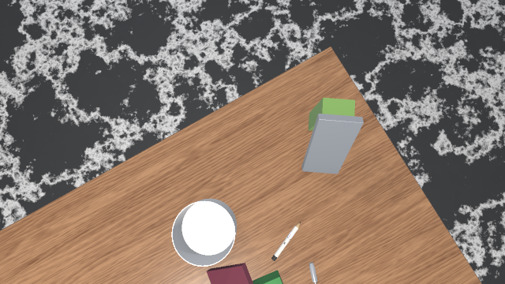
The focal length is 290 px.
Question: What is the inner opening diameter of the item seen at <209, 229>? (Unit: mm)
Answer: 104

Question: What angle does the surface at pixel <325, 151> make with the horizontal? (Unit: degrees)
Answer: 58

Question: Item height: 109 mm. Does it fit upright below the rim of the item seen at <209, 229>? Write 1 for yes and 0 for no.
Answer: 0

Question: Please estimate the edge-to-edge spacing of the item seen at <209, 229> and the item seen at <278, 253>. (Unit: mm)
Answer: 78

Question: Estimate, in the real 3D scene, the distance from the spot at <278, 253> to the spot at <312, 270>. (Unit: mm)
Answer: 70

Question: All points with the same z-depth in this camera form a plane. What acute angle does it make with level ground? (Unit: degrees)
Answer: 7

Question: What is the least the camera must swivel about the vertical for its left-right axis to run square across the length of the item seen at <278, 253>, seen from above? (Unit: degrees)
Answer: 37

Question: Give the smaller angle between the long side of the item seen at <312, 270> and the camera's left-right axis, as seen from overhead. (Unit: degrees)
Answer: 79

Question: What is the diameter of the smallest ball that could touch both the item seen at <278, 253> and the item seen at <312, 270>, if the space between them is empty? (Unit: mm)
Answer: 54

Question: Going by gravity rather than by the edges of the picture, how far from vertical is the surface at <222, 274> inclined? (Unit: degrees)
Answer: 50

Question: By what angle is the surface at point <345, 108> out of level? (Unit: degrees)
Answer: 0

